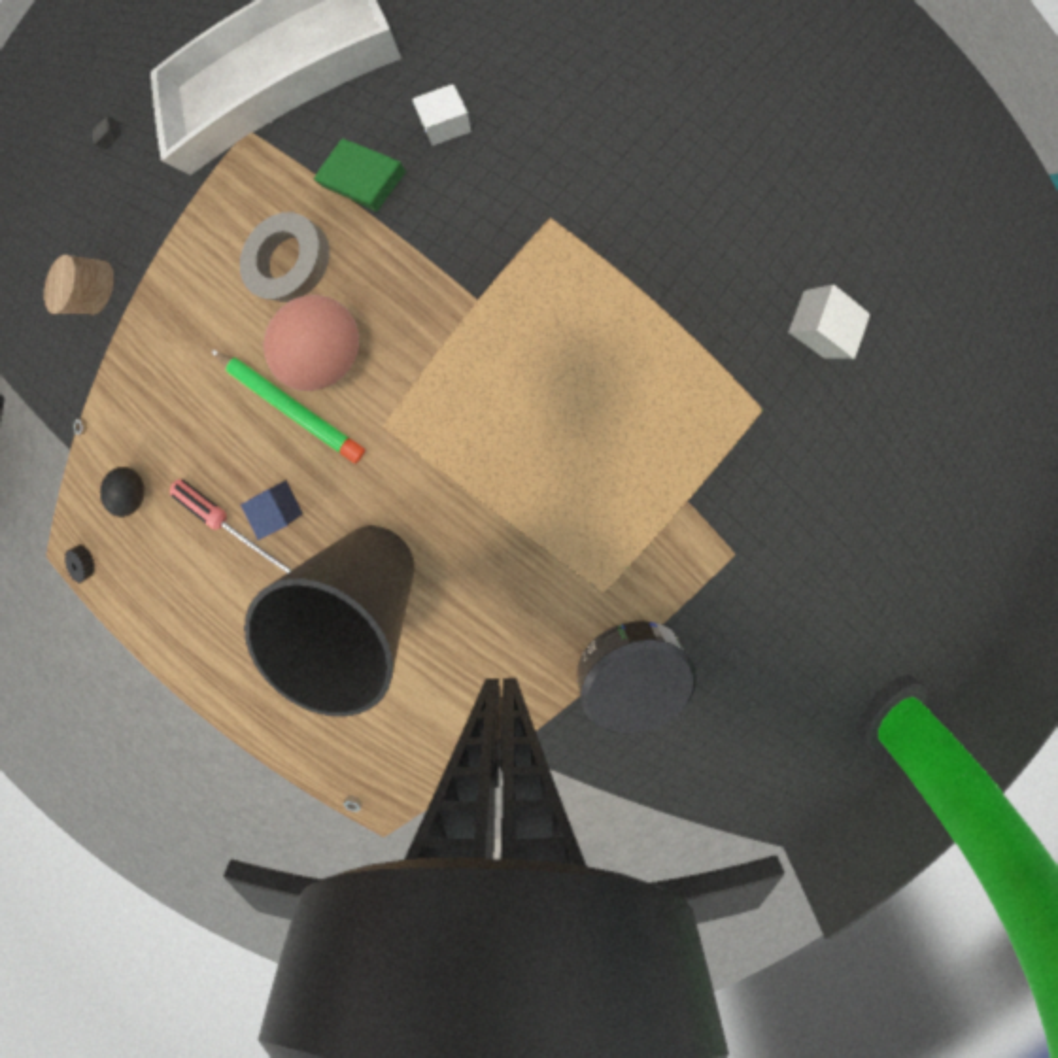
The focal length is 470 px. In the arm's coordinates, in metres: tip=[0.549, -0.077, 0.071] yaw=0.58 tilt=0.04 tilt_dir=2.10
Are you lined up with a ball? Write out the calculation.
Ball: at (310, 342)
Where the gripper would land: (509, 530)
Error right in the image: about -0.098 m
Error up in the image: about 0.125 m
Image right, in the arm's axes = (cos(yaw), sin(yaw)) = (cos(0.58), sin(0.58)) = (0.836, 0.548)
Image up, in the arm's axes = (-sin(yaw), cos(yaw)) = (-0.548, 0.836)
Move = error right * image right + error up * image up = -0.098 * (0.836, 0.548) + 0.125 * (-0.548, 0.836) = (-0.150, 0.051) m
Goal = tip + move = (0.549, -0.077) + (-0.150, 0.051) = (0.399, -0.026) m
Length of the move = sqrt((-0.150)^2 + 0.051^2) = 0.158 m
Lined up (within 0.02 m)? 0.158 >= 0.02, so no
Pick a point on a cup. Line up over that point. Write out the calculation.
Cup: at (327, 631)
Where the gripper would land: (509, 530)
Error right in the image: about -0.114 m
Error up in the image: about -0.044 m
Image right, in the arm's axes = (cos(yaw), sin(yaw)) = (cos(0.58), sin(0.58)) = (0.836, 0.548)
Image up, in the arm's axes = (-sin(yaw), cos(yaw)) = (-0.548, 0.836)
Move = error right * image right + error up * image up = -0.114 * (0.836, 0.548) + (-0.044) * (-0.548, 0.836) = (-0.071, -0.099) m
Goal = tip + move = (0.549, -0.077) + (-0.071, -0.099) = (0.478, -0.176) m
Length of the move = sqrt((-0.071)^2 + (-0.099)^2) = 0.122 m
Lined up before moving (within 0.02 m)? 0.122 >= 0.02, so no
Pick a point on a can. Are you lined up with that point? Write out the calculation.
Can: at (635, 677)
Where the gripper would land: (509, 530)
Error right in the image: about 0.081 m
Error up in the image: about -0.099 m
Image right, in the arm's axes = (cos(yaw), sin(yaw)) = (cos(0.58), sin(0.58)) = (0.836, 0.548)
Image up, in the arm's axes = (-sin(yaw), cos(yaw)) = (-0.548, 0.836)
Move = error right * image right + error up * image up = 0.081 * (0.836, 0.548) + (-0.099) * (-0.548, 0.836) = (0.122, -0.038) m
Goal = tip + move = (0.549, -0.077) + (0.122, -0.038) = (0.671, -0.115) m
Length of the move = sqrt(0.122^2 + (-0.038)^2) = 0.128 m
Lined up (within 0.02 m)? 0.128 >= 0.02, so no
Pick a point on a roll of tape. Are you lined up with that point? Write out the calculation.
Roll of tape: at (265, 250)
Where the gripper would land: (509, 530)
Error right in the image: about -0.149 m
Error up in the image: about 0.198 m
Image right, in the arm's axes = (cos(yaw), sin(yaw)) = (cos(0.58), sin(0.58)) = (0.836, 0.548)
Image up, in the arm's axes = (-sin(yaw), cos(yaw)) = (-0.548, 0.836)
Move = error right * image right + error up * image up = -0.149 * (0.836, 0.548) + 0.198 * (-0.548, 0.836) = (-0.233, 0.084) m
Goal = tip + move = (0.549, -0.077) + (-0.233, 0.084) = (0.316, 0.007) m
Length of the move = sqrt((-0.233)^2 + 0.084^2) = 0.248 m
Lined up (within 0.02 m)? 0.248 >= 0.02, so no
